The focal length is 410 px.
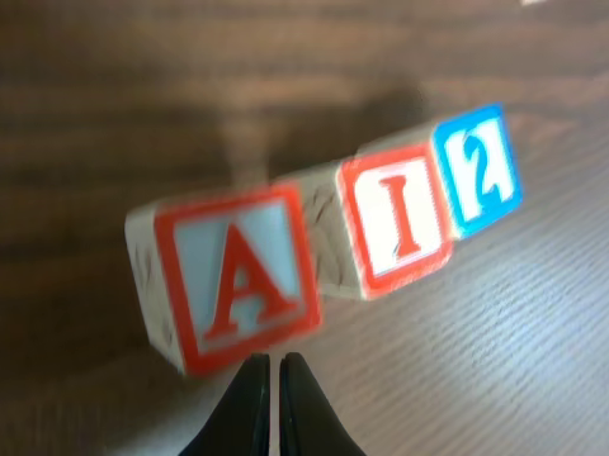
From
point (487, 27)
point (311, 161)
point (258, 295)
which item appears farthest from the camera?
point (487, 27)

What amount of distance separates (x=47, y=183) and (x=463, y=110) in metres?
0.14

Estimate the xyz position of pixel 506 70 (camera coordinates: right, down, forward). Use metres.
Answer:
(0.083, -0.065, 0.175)

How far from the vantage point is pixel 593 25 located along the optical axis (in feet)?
0.71

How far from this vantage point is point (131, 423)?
0.09m

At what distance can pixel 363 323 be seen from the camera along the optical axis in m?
0.13

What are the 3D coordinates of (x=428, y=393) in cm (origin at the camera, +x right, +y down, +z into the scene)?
(4.2, 5.7, 14.4)

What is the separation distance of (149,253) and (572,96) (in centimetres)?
21.2

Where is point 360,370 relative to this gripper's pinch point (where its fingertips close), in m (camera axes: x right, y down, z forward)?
(0.026, 0.010, 0.034)

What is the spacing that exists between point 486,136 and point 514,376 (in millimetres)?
107

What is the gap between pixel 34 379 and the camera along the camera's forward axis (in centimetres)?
8.2

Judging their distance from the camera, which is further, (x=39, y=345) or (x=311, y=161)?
(x=311, y=161)

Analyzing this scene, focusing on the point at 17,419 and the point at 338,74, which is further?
the point at 338,74

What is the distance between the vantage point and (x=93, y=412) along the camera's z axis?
8.7 centimetres

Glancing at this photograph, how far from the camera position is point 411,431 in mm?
139

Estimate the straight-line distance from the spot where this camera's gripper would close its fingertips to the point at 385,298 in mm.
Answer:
54

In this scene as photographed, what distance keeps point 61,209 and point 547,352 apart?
0.19 m

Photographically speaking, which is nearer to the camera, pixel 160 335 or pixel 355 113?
pixel 160 335

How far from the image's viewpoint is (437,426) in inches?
5.75

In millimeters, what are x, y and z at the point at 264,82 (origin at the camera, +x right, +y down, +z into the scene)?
(-11, -40, 114)

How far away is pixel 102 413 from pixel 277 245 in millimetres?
56

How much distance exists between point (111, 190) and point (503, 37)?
167 mm

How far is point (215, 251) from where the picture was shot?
0.07 metres

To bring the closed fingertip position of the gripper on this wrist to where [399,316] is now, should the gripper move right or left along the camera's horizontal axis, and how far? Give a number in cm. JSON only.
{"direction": "right", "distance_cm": 3.9}

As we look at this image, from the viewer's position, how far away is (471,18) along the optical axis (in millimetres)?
164

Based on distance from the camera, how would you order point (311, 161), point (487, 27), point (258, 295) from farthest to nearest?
point (487, 27), point (311, 161), point (258, 295)

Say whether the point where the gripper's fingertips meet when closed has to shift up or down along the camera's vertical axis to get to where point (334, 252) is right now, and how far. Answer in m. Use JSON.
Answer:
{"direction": "up", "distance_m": 0.028}
